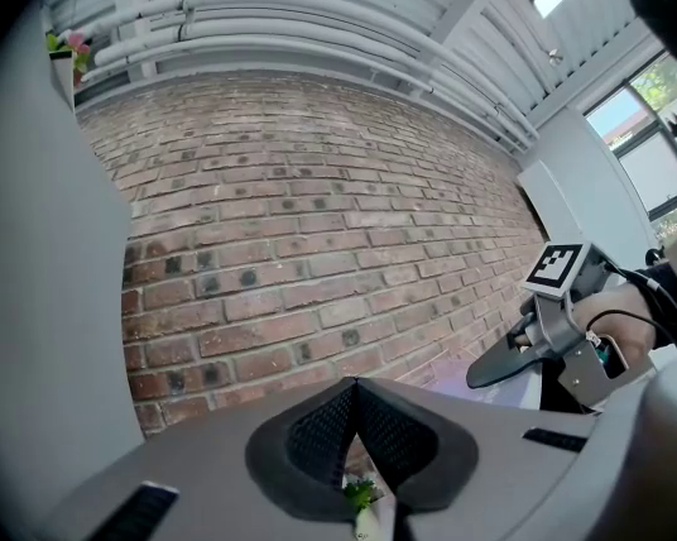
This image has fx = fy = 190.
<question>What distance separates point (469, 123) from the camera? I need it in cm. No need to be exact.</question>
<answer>132 centimetres</answer>
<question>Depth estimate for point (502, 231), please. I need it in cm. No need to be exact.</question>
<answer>79 centimetres</answer>
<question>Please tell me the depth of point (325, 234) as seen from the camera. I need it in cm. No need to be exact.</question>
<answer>48 centimetres</answer>
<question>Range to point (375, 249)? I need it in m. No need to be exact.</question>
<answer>0.50 metres</answer>
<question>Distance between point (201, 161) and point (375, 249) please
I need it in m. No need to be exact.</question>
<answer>0.56 metres</answer>
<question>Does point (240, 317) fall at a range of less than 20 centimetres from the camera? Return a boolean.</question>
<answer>false</answer>
